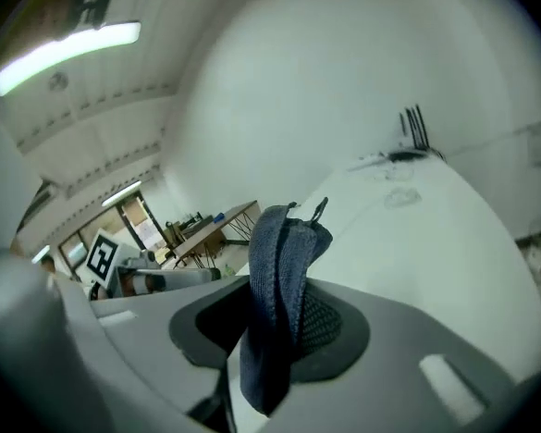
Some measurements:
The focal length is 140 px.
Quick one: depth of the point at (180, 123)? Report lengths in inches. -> 62.9 inches
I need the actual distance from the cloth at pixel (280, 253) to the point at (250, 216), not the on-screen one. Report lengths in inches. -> 64.6 inches
